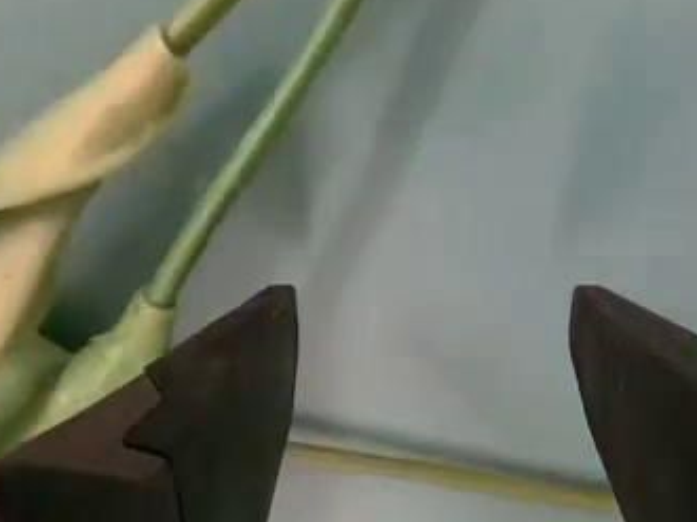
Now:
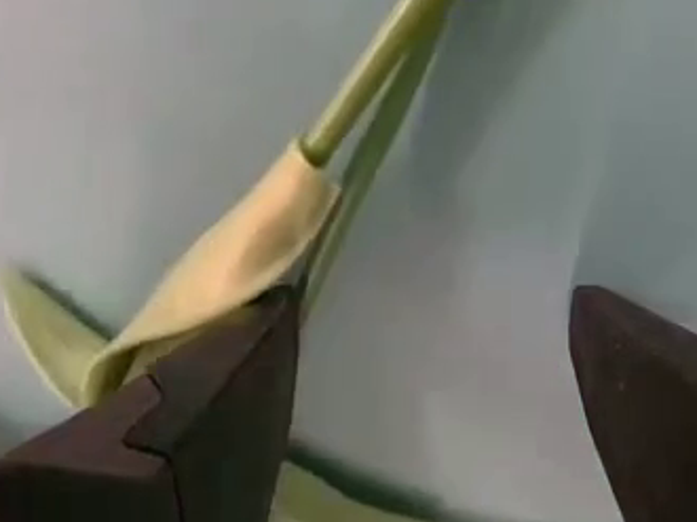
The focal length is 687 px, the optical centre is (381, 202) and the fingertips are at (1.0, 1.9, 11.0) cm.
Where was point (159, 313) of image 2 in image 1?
out of view
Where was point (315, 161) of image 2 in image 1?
[177, 50]
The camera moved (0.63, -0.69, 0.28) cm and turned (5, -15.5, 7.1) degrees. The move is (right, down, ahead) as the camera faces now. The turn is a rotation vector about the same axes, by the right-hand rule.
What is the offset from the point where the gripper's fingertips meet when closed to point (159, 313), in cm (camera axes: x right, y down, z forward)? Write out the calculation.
Same point in image 1: out of view, so can't triangulate
Depth by eye ≈ 10.6 cm
Right of the camera = (x − centre x) × depth ÷ focal length = (159 − 381) × 10.6 ÷ 687 = -3.4 cm
Down from the camera = (y − centre y) × depth ÷ focal length = (313 − 202) × 10.6 ÷ 687 = 1.7 cm
Offset = (right, down, depth) − fingertips = (-3.4, 1.7, 10.6) − (1.0, 1.9, 11.0) = (-4.4, -0.2, -0.4) cm
Between the fingers? maybe
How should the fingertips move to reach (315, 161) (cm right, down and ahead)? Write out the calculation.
Same point in image 1: (177, 50)
Lens distortion: small
With the camera's turn undone = (177, 50) rotated by (-5, 15.5, -7.1) degrees = (357, 131)
Shift in x = 357 − 315 = 42 px
Pixels from centre = 357 − 381 = -24 px
Depth = (focal length × move right − pixels from centre × move ahead) ÷ shift = (687 × 0.63 − (-24) × 0.28) ÷ 42 = (432.81 − (-6.72)) ÷ 42 = 439.53 ÷ 42 = 10.5 cm
Right of the camera = (x − centre x) × depth ÷ focal length = (315 − 381) × 10.5 ÷ 687 = -1.0 cm
Down from the camera = (y − centre y) × depth ÷ focal length = (161 − 202) × 10.5 ÷ 687 = -0.6 cm
Offset = (right, down, depth) − fingertips = (-1.0, -0.6, 10.5) − (1.0, 1.9, 11.0) = (-2.0, -2.5, -0.5) cm
Between the fingers? no
